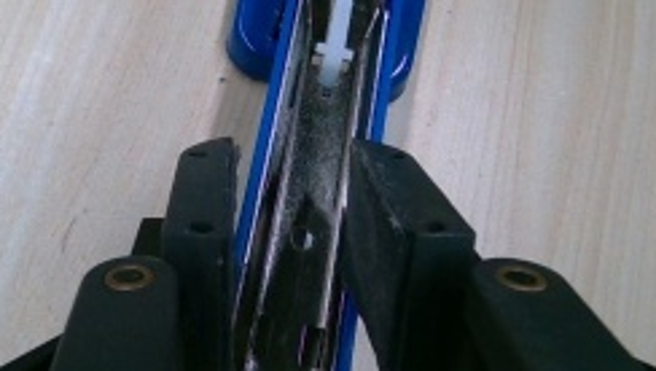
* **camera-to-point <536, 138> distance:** 17 centimeters
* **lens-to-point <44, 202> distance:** 13 centimeters
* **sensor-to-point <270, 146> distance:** 11 centimeters
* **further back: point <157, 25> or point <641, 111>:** point <641, 111>
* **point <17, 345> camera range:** 12 centimeters
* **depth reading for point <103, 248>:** 13 centimeters
